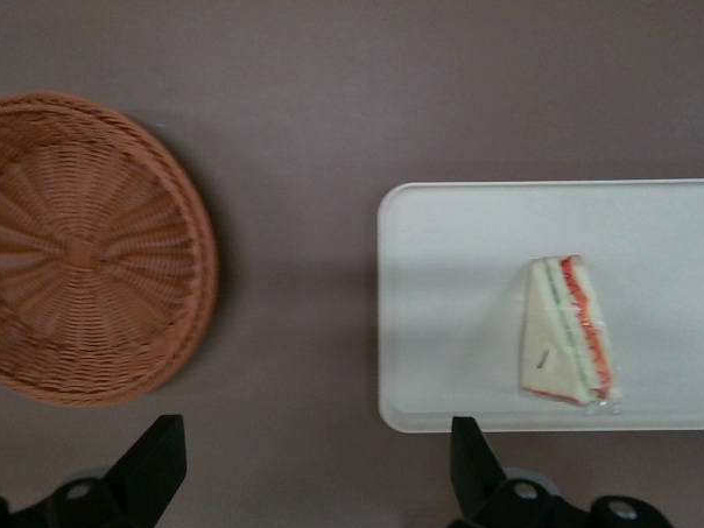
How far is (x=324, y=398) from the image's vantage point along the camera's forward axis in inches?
19.36

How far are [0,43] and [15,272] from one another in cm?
21.9

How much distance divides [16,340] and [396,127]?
44.3 cm

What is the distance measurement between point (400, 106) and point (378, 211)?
0.333 ft

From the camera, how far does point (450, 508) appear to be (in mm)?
511

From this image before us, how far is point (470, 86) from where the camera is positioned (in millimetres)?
430

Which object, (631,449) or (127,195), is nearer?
(127,195)

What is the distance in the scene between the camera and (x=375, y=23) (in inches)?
16.63

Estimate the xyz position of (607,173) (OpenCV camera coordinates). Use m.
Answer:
(0.249, -0.088, 0.439)

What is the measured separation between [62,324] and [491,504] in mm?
501

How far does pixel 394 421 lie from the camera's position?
1.605ft

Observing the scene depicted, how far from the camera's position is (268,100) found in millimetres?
437

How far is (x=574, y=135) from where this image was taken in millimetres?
434

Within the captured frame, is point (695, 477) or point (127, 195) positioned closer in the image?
point (127, 195)

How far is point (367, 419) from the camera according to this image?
0.494m

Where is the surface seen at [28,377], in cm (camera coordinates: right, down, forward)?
(-32.4, 11.3, 44.9)

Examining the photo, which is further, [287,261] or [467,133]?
[287,261]

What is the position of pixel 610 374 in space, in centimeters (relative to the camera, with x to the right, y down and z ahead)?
(22.2, 9.5, 38.3)

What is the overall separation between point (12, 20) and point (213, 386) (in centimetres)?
40.3

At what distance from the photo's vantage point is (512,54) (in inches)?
16.67

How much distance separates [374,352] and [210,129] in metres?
0.280
